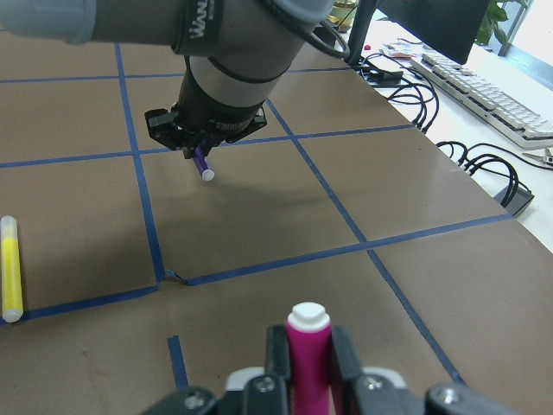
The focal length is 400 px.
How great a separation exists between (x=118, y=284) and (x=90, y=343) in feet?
0.214

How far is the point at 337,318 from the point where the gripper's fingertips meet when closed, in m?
0.252

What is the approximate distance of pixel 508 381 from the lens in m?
0.372

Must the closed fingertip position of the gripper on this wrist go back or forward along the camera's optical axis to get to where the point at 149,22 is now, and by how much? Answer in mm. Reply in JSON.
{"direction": "forward", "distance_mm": 57}

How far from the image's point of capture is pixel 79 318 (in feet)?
1.205

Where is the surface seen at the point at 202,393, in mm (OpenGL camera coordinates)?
(-21, -51, -108)

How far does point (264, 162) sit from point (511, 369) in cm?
38.6

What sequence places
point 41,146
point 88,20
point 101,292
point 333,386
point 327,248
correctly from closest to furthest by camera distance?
point 333,386 < point 88,20 < point 101,292 < point 327,248 < point 41,146

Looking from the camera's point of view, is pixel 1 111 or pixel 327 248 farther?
pixel 1 111

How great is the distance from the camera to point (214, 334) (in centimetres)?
37.3

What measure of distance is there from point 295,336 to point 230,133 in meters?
0.264

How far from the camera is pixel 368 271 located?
0.452 metres

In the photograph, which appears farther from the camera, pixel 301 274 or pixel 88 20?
pixel 301 274

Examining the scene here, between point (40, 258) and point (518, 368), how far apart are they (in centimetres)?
48.9

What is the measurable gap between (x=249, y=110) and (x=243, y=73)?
54 mm

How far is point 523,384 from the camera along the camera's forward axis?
37.3 centimetres

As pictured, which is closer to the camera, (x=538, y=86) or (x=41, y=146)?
(x=41, y=146)

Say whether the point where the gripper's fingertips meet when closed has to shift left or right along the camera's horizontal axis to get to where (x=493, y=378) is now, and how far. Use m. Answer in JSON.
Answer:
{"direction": "right", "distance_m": 0.189}

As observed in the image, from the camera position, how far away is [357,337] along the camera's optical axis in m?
0.388

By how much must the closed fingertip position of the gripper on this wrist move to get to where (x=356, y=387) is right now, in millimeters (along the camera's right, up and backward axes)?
(10, 8, 47)

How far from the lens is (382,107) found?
29.93 inches

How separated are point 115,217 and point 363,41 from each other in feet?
2.448

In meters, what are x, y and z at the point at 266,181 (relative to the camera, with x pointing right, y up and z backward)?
(-0.021, 0.031, -0.550)

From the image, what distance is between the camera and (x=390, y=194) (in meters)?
0.563

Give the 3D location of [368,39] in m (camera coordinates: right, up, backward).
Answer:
(0.254, 0.482, -1.164)

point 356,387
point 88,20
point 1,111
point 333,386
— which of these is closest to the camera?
point 356,387

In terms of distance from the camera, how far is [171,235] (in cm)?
45.6
